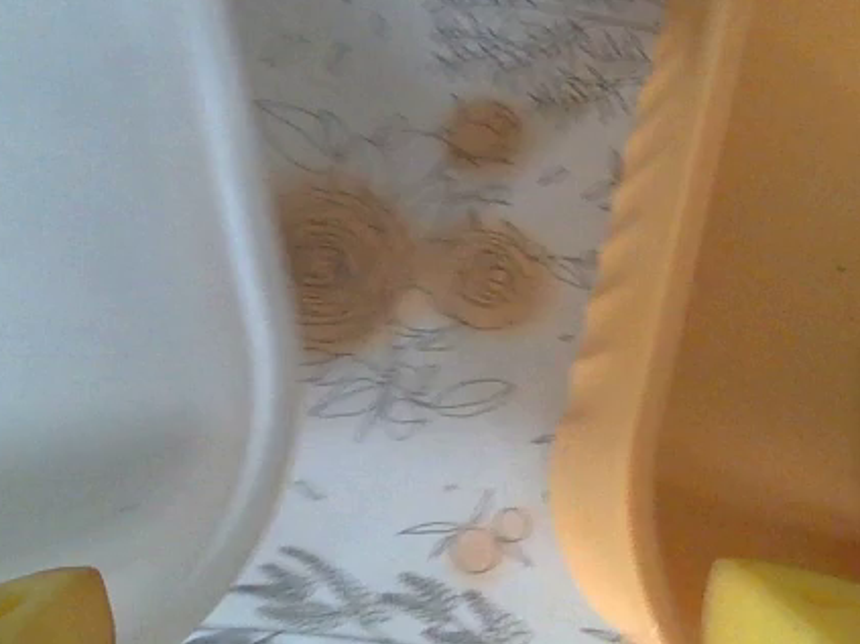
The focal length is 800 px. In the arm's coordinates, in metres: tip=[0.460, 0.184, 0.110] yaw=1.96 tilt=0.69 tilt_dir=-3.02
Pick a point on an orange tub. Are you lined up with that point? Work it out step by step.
Orange tub: at (820, 301)
Spot straight below the gripper: (317, 548)
Error right in the image ~ 0.140 m
Error up in the image ~ 0.062 m
Image right, in the arm's axes = (cos(yaw), sin(yaw)) = (cos(1.96), sin(1.96)) = (-0.379, 0.925)
Image up, in the arm's axes = (-sin(yaw), cos(yaw)) = (-0.925, -0.379)
Move = error right * image right + error up * image up = 0.140 * (-0.379, 0.925) + 0.062 * (-0.925, -0.379) = (-0.110, 0.106) m
Target = tip + move = (0.460, 0.184) + (-0.110, 0.106) = (0.350, 0.290) m
Distance to move = sqrt((-0.110)**2 + 0.106**2) = 0.153 m
Lined up (within 0.02 m)? 0.153 >= 0.02, so no
